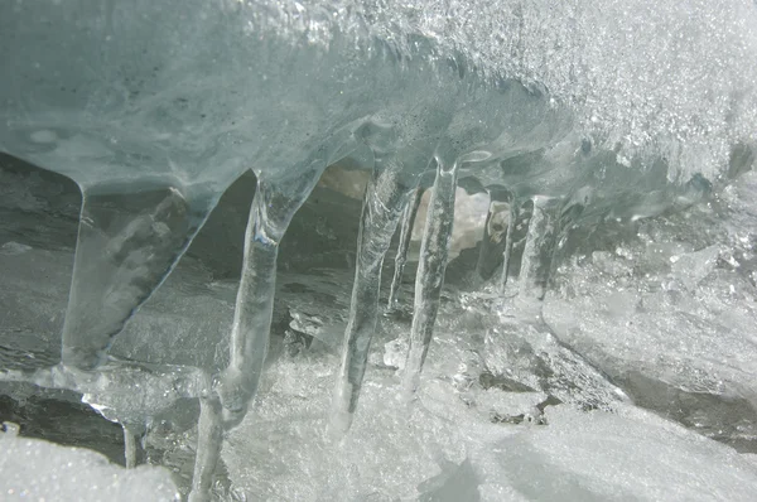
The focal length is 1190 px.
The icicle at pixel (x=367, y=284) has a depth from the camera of 765 mm.
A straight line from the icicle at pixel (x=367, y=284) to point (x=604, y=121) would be 276 mm long.
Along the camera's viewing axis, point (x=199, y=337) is 838 mm out.
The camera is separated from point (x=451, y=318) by 997 mm.
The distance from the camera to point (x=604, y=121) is 930 mm.
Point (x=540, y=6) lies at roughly 855 mm from the camera.
